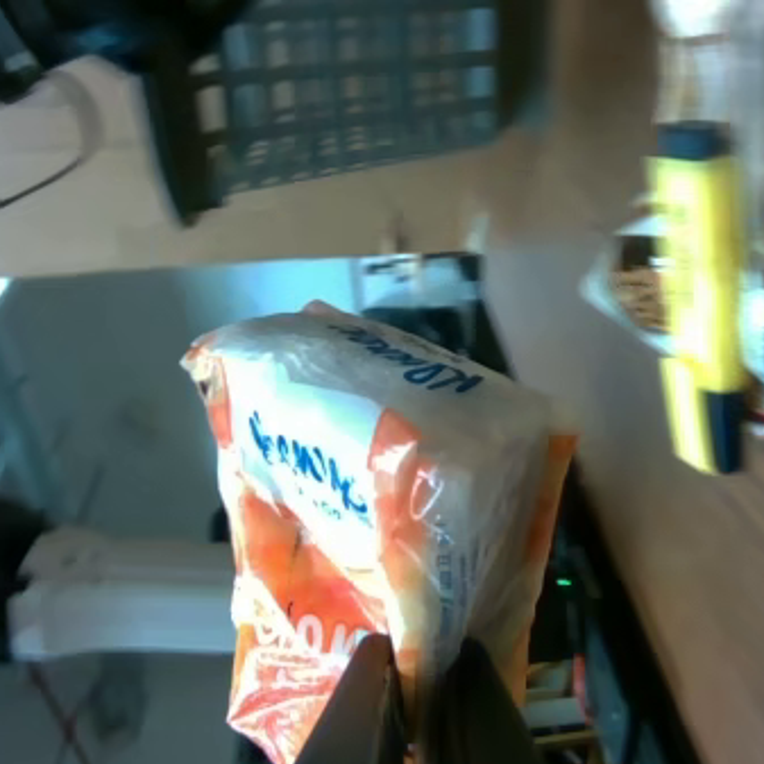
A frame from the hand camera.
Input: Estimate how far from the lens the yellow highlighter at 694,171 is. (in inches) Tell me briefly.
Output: It's 8.2in away.
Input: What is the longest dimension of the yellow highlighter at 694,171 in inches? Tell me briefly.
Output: I'd guess 4.4in.
